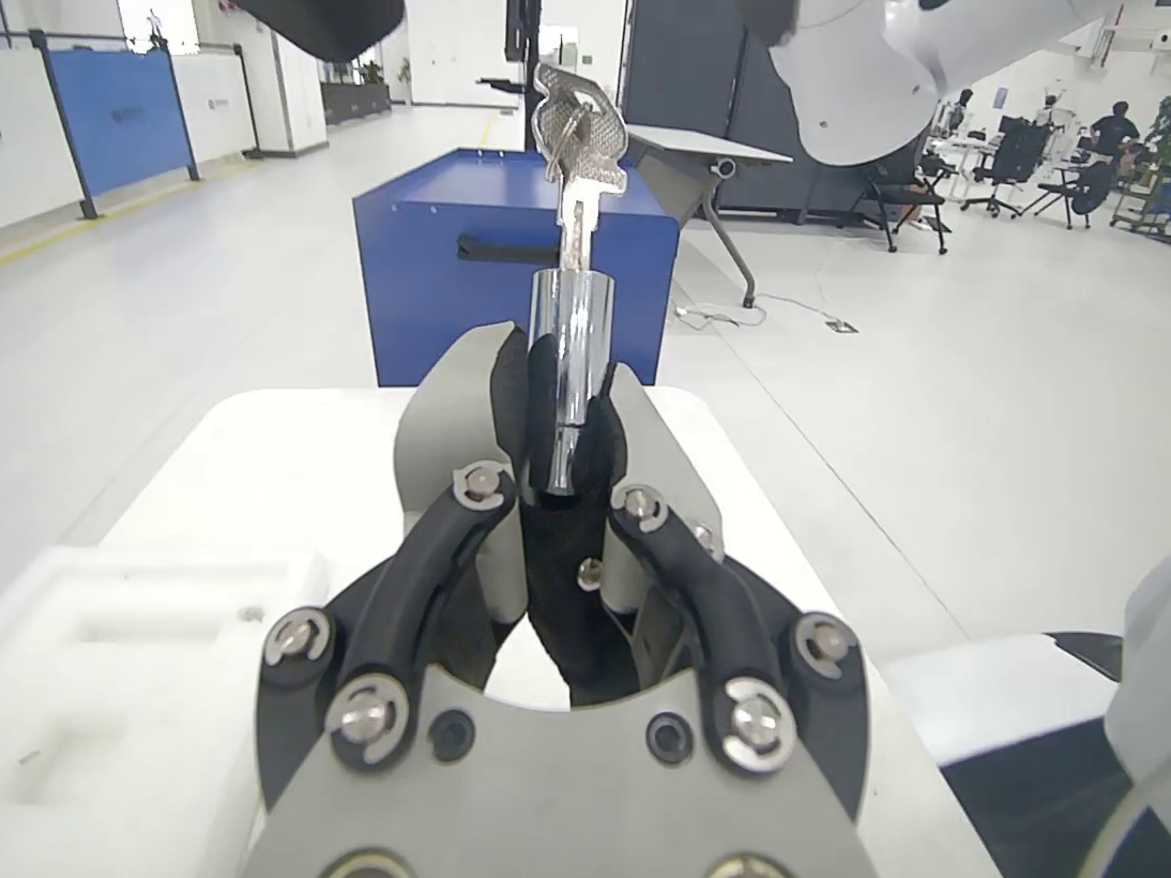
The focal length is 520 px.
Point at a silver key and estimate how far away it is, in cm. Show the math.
Location: (578, 130)
Opposite edges: (547, 170), (622, 156)
Span in pixels = sqrt((622 - 547)**2 + (170 - 156)**2) = 76 px
Physical span ~ 2.0 cm
Depth = focal length * physical span / span in pixels = 520 * 2.0 / 76 = 13.7 cm
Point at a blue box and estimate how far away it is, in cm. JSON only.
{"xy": [488, 208], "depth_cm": 63.2}
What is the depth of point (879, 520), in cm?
138.5
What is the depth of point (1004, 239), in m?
4.44
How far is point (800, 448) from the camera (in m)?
1.66
